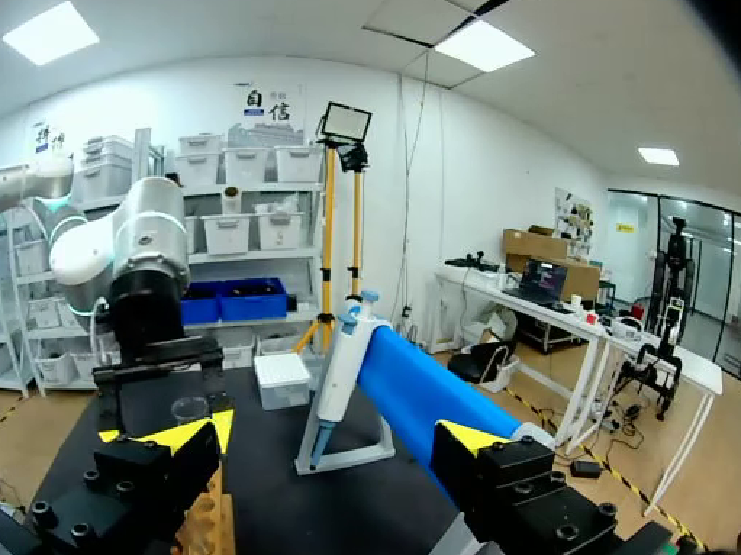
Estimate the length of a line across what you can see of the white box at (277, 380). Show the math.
Actual size ~ 10.2 cm
Edges: (258, 384), (309, 376)
Apparent size = sqrt((309 - 258)**2 + (384 - 376)**2) = 52 px
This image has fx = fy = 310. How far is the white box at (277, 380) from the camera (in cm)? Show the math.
Depth = focal length * actual size / apparent size = 310 * 10.2 / 52 = 60.8 cm
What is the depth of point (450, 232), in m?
2.693
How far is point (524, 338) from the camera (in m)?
2.836
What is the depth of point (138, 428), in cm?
50.3
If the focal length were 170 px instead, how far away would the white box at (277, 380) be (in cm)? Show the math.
Depth = focal length * actual size / apparent size = 170 * 10.2 / 52 = 33.3 cm
